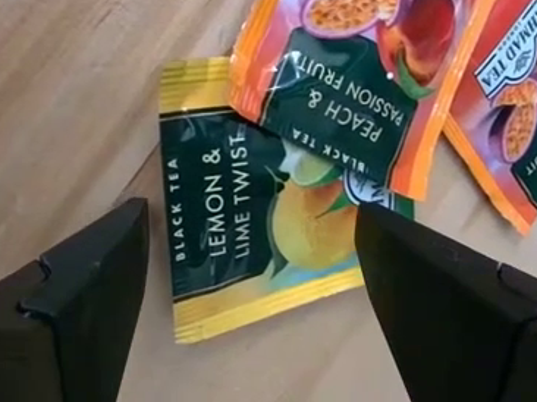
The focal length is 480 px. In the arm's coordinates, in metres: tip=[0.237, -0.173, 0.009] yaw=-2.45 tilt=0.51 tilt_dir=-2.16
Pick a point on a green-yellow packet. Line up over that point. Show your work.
Green-yellow packet: at (263, 200)
Going straight down, the gripper lands at: (249, 218)
Error right in the image ≈ 0.004 m
Error up in the image ≈ 0.005 m
Image right, in the arm's axes = (cos(yaw), sin(yaw)) = (cos(-2.45), sin(-2.45)) = (-0.770, -0.638)
Image up, in the arm's axes = (-sin(yaw), cos(yaw)) = (0.638, -0.770)
Move = error right × image right + error up × image up = 0.004 × (-0.770, -0.638) + 0.005 × (0.638, -0.770) = (0.000, -0.006) m
New position = tip + move = (0.237, -0.173) + (0.000, -0.006) = (0.237, -0.179) m
Length of the move = √(0.000² + (-0.006)²) = 0.006 m
Lined up before the move (within 0.02 m)? 0.006 < 0.02, so yes
